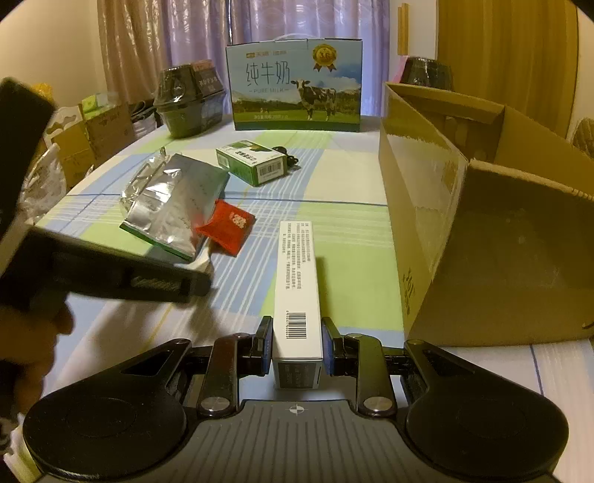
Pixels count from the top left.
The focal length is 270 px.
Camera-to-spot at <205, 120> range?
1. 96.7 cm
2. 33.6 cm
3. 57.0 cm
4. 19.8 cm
3
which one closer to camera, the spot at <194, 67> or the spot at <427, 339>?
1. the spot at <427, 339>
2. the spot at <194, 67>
1
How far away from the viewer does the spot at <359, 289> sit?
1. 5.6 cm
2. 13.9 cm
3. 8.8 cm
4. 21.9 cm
4
